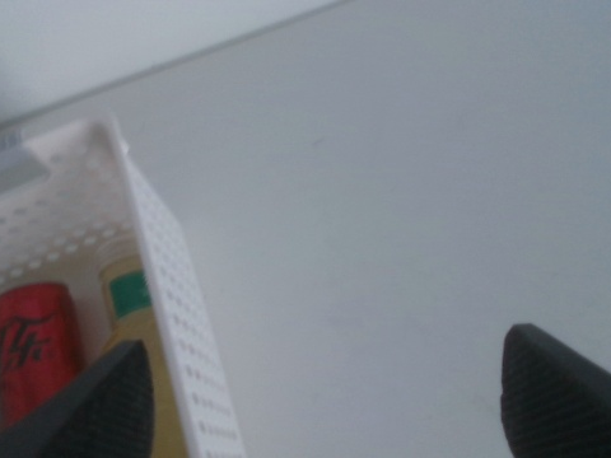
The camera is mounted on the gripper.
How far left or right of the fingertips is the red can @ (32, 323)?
About 18.0 centimeters to the left, I think.
